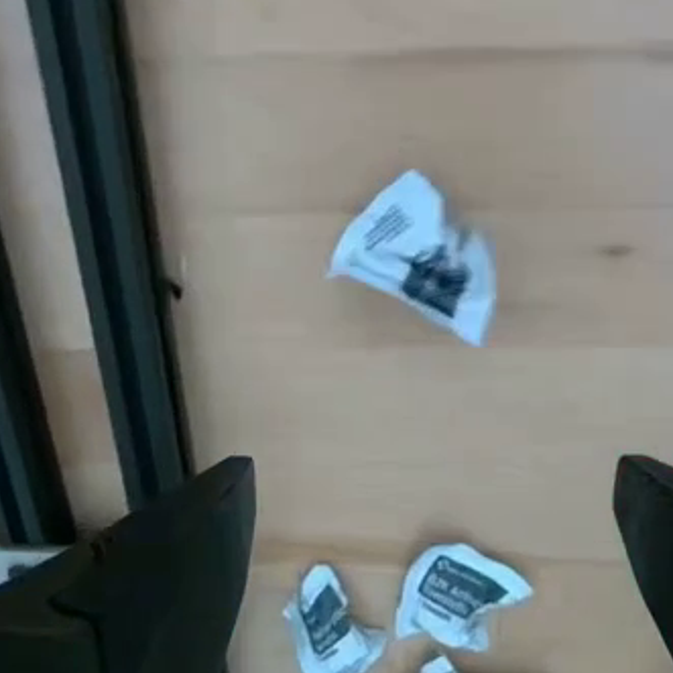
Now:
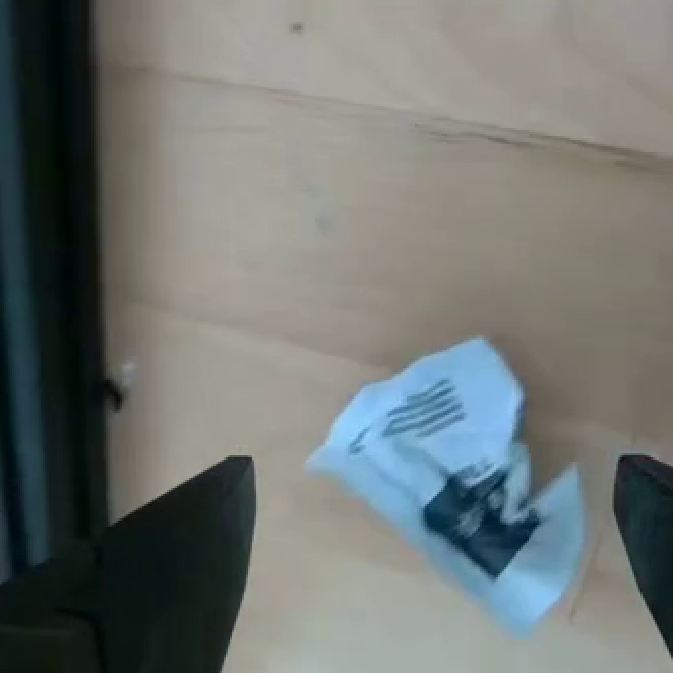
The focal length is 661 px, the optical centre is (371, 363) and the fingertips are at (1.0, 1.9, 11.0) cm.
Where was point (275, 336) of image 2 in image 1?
[283, 212]
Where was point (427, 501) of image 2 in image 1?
[403, 280]
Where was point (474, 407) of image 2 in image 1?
[416, 215]
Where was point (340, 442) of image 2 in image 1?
[341, 262]
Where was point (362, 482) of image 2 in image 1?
[361, 282]
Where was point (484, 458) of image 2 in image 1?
[429, 243]
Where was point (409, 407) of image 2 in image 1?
[377, 227]
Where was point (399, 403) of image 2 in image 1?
[371, 226]
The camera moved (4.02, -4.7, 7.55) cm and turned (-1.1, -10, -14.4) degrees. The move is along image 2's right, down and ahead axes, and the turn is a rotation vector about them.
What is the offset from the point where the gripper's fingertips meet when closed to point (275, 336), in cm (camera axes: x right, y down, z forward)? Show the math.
In image 1: (283, 212)
Lens distortion: small
Corrected for the turn = (283, 212) rotated by (1.1, 10, 14.4) degrees = (439, 196)
Parallax in x = 439 - 275 = 164 px
Pixels from centre = 439 - 371 = 68 px
Depth = (focal length * move right - pixels from centre * move ahead) / parallax = (661 * 4.02 - 68 * 7.55) / 164 = (2657.22 - 513.4) / 164 = 2143.82 / 164 = 13.1 cm
Right of the camera = (x - centre x) * depth / focal length = (275 - 371) * 13.1 / 661 = -1.9 cm
Down from the camera = (y - centre y) * depth / focal length = (336 - 363) * 13.1 / 661 = -0.5 cm
Offset = (right, down, depth) - fingertips = (-1.9, -0.5, 13.1) - (1.0, 1.9, 11.0) = (-2.9, -2.4, 2.1) cm
Between the fingers? no
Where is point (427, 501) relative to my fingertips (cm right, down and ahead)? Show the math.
In image 1: (403, 280)
Lens distortion: small
Corrected for the turn = (403, 280) rotated by (1.1, 10, 14.4) degrees = (542, 290)
Parallax in y = 290 - 501 = -211 px
Pixels from centre = 290 - 363 = -73 px
Depth = (focal length * move down - pixels from centre * move ahead) / parallax = (661 * (-4.7) - (-73) * 7.55) / (-211) = (-3106.7 - (-551.15)) / (-211) = -2555.55 / (-211) = 12.1 cm
Right of the camera = (x - centre x) * depth / focal length = (427 - 371) * 12.1 / 661 = 1.0 cm
Down from the camera = (y - centre y) * depth / focal length = (501 - 363) * 12.1 / 661 = 2.5 cm
Offset = (right, down, depth) - fingertips = (1.0, 2.5, 12.1) - (1.0, 1.9, 11.0) = (0.0, 0.6, 1.1) cm
Between the fingers? maybe
